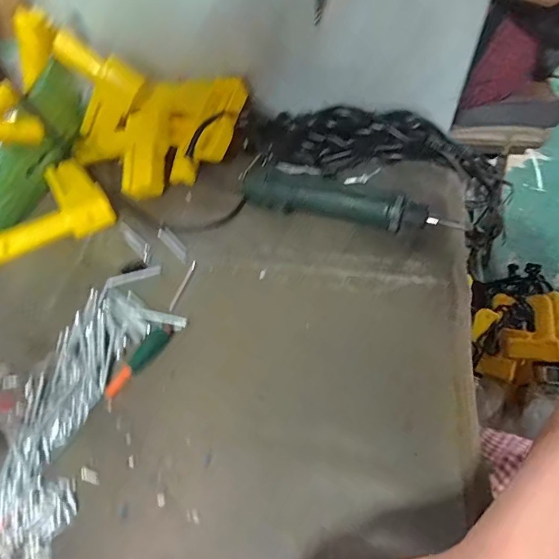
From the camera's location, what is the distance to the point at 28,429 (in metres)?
0.337

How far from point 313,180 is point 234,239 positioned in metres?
0.112

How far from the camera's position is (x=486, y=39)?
3.135ft

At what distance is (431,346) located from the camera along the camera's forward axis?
37.1 cm

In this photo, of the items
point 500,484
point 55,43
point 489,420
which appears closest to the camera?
point 500,484

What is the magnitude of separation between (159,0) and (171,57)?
0.229ft

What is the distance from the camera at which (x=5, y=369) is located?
14.68 inches

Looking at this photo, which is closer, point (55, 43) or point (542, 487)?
point (542, 487)

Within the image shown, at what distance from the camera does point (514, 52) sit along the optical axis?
38.77 inches

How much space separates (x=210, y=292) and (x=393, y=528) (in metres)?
0.254

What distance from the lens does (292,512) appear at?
296 mm

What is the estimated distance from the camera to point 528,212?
150.8 cm

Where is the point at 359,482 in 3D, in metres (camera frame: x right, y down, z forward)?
(0.059, 0.150, 0.304)

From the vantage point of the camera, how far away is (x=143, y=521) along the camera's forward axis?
0.295 meters

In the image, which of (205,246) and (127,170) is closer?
(205,246)

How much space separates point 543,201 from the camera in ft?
5.065

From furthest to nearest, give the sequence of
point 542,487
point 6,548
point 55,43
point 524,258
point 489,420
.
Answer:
point 524,258
point 489,420
point 55,43
point 6,548
point 542,487

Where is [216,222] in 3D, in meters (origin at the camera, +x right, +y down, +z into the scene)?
(-0.073, -0.066, 0.475)

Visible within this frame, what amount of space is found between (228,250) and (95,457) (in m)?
0.228

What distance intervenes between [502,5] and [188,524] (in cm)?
105.4

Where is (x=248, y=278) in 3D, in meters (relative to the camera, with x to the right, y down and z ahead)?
(-0.032, -0.001, 0.424)

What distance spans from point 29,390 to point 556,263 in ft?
4.966
